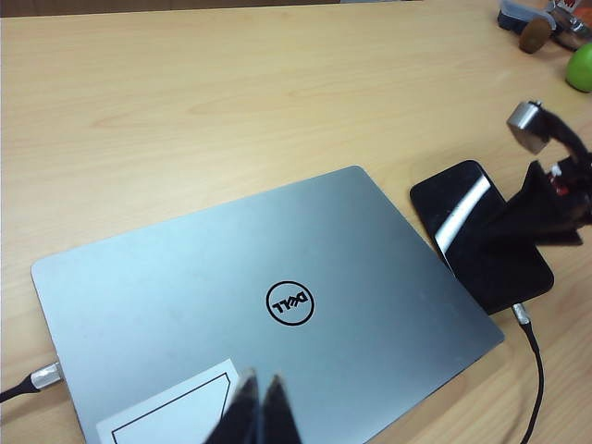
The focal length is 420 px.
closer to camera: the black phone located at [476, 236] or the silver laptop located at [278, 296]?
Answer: the silver laptop
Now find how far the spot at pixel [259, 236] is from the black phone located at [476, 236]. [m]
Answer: approx. 0.229 m
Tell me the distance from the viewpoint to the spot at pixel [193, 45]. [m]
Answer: approx. 0.576 m
